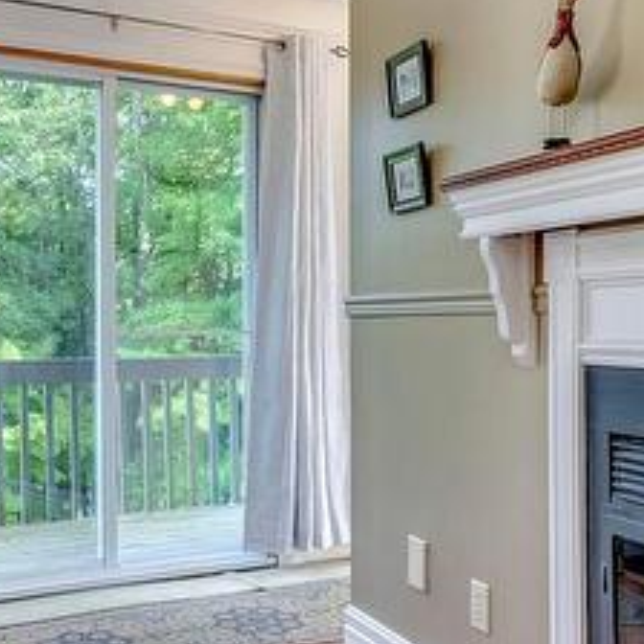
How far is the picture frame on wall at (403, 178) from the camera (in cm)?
242.5
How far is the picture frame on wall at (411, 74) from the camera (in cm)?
239.3
